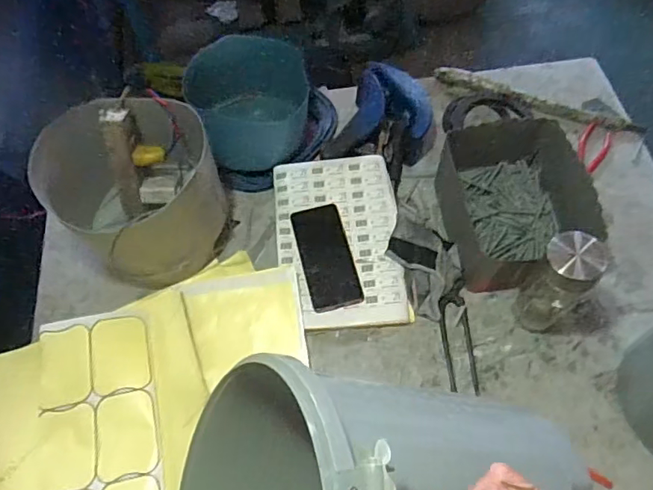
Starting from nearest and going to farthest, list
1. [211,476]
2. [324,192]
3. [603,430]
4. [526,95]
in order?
[211,476] < [603,430] < [324,192] < [526,95]

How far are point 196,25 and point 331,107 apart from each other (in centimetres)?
138.2

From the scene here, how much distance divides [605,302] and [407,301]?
0.304 m

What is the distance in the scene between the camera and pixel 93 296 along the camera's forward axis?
83.6 centimetres

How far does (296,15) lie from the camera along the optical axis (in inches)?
74.35

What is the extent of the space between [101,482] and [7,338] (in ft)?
1.559

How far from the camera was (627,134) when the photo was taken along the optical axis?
94.2cm

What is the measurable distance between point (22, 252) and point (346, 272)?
65.7 cm

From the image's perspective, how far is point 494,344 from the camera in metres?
0.753

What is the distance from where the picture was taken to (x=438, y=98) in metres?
1.012

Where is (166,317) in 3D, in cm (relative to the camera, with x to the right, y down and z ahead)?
(-23.2, 10.4, 74.7)

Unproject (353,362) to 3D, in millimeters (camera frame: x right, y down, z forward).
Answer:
(40, 172, 755)

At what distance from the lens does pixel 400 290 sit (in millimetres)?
774

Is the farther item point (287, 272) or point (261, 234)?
point (261, 234)

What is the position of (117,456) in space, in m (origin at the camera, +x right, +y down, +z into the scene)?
(-0.268, 0.271, 0.663)

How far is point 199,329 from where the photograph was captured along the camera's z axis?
742 millimetres

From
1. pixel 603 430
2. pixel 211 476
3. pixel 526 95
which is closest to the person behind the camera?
pixel 211 476

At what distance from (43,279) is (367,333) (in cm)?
52.2

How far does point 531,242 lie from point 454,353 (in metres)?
0.229

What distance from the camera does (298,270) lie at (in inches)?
30.81

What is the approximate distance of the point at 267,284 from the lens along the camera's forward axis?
77.0 centimetres

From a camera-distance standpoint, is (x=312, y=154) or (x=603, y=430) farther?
(x=312, y=154)

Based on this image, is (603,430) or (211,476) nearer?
(211,476)
